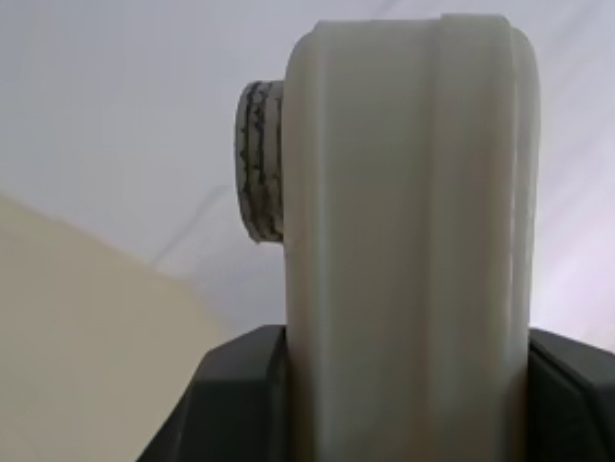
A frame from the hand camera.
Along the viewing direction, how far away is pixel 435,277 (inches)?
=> 3.3 in
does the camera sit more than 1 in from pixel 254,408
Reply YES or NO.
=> YES
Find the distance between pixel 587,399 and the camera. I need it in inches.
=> 2.9 in
